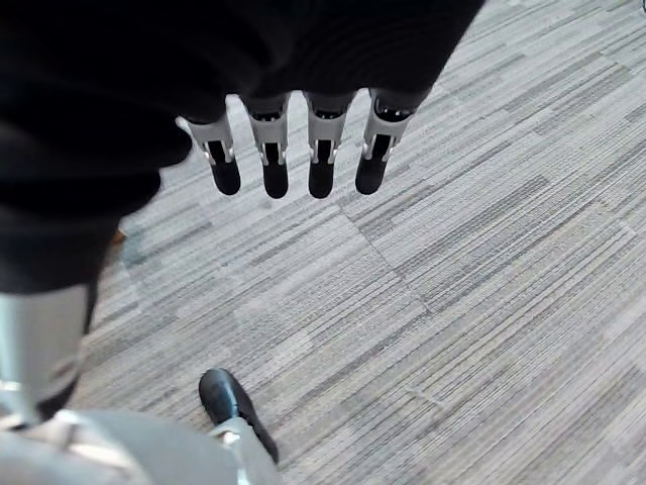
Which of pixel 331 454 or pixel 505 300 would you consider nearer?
pixel 331 454

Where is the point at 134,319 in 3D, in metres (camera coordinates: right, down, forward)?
(-0.320, 0.104, 0.560)

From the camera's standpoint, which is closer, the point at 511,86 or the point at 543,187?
the point at 543,187

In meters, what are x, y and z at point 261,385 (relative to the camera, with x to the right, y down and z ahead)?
(-0.087, 0.202, 0.511)

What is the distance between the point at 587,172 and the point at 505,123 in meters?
0.20

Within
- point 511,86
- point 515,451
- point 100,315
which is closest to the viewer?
point 515,451

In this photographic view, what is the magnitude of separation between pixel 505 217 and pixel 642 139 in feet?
1.38

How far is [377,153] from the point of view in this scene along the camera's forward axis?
146 mm

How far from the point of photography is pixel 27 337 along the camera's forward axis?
3.88 inches

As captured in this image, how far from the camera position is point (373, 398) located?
0.50m

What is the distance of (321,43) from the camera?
0.07 m

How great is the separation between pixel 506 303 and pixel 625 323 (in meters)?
0.20

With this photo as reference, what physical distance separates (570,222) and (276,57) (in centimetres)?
76.1

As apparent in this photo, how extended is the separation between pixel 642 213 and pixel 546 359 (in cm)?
39.3

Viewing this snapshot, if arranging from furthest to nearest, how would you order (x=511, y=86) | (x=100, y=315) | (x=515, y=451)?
(x=511, y=86) → (x=100, y=315) → (x=515, y=451)

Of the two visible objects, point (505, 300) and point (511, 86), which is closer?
point (505, 300)

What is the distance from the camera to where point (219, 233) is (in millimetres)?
632

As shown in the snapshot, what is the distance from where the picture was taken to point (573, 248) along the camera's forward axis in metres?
0.60

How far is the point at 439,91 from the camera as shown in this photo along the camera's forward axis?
0.79 m

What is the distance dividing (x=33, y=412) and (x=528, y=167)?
2.764ft

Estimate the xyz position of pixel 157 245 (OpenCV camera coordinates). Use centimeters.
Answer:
(-31.1, -3.1, 62.3)

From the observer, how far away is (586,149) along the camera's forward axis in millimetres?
704

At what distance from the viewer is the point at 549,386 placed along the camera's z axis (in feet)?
1.65
